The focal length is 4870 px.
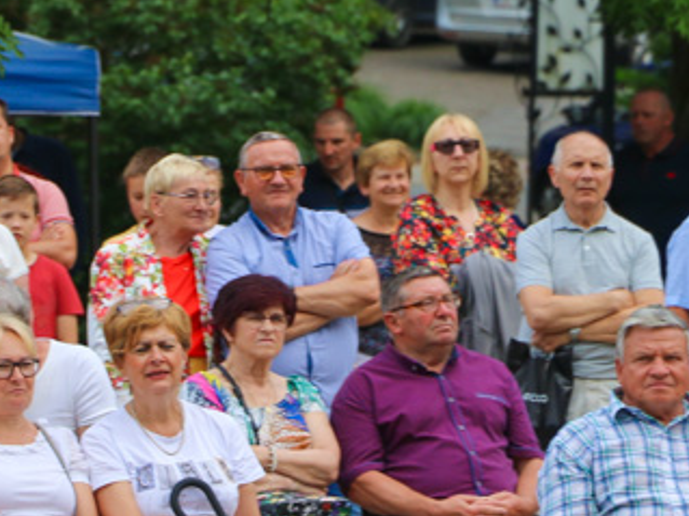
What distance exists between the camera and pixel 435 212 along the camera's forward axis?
721 inches

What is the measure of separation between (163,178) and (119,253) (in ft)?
1.05

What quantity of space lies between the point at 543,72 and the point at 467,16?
21.0m

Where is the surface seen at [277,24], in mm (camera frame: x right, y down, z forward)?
(-479, -1670, 34842)

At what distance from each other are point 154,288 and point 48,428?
9.53 feet

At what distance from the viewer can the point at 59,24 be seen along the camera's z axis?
115 ft

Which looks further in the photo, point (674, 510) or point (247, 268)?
point (247, 268)

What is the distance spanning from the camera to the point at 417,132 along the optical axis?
4676 cm

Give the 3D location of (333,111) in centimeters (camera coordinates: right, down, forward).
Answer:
(-5, -64, 2121)

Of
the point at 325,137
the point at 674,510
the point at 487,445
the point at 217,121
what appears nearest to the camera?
the point at 674,510

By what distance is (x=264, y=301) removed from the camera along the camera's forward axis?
15.4 meters

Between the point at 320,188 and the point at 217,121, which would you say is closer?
the point at 320,188

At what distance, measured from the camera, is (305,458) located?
50.5ft

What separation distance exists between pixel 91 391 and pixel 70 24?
20393 millimetres

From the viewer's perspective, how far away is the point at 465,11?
187ft

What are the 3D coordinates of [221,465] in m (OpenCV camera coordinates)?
(-0.36, 0.61, 14.41)

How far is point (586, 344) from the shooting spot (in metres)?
17.8

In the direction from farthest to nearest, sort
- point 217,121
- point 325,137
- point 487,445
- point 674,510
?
point 217,121 > point 325,137 > point 487,445 > point 674,510

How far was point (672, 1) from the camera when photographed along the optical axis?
955 inches

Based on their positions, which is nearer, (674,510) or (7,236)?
(674,510)

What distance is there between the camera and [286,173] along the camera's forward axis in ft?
56.3

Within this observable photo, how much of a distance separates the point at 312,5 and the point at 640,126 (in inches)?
497

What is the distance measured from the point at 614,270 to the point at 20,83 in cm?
692
